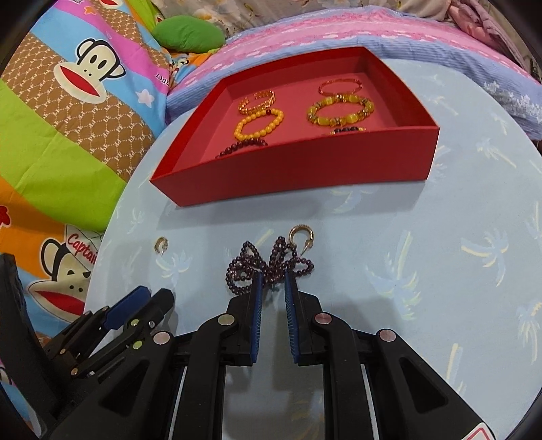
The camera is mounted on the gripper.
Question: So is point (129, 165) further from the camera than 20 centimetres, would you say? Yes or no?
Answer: Yes

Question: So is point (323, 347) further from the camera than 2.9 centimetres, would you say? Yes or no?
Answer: Yes

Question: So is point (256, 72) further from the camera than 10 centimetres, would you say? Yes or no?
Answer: Yes

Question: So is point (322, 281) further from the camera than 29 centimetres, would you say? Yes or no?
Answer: No

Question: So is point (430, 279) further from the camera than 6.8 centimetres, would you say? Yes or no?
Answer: Yes

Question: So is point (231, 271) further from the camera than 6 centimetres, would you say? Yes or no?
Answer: Yes

